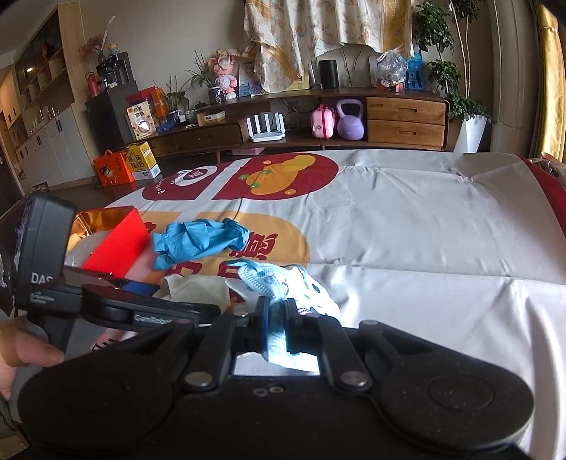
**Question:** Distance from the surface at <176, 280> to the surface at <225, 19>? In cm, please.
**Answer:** 210.6

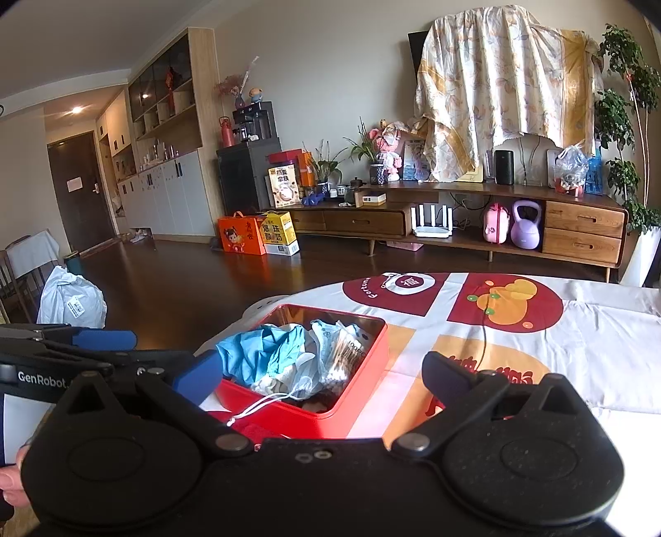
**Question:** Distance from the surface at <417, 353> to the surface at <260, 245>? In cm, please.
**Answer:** 209.9

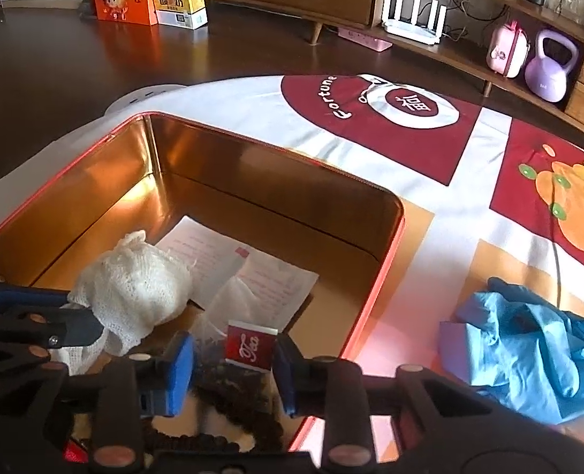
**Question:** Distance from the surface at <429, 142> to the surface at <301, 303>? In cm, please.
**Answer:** 22.6

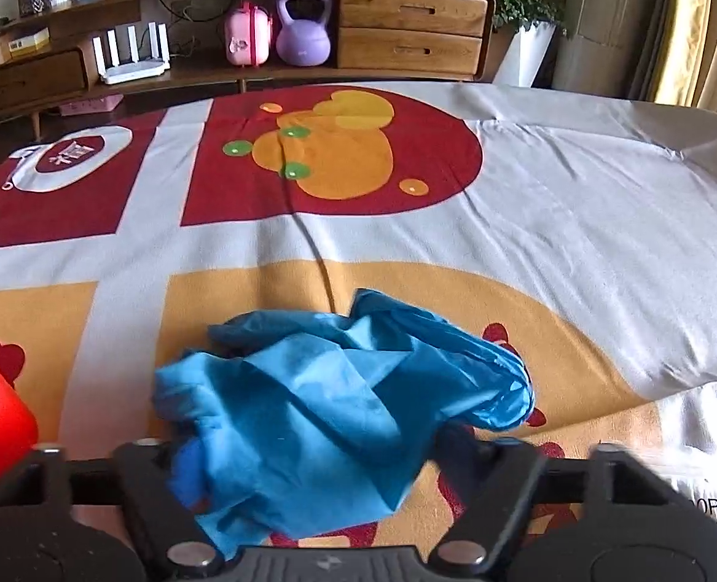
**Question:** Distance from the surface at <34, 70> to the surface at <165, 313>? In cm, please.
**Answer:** 155.3

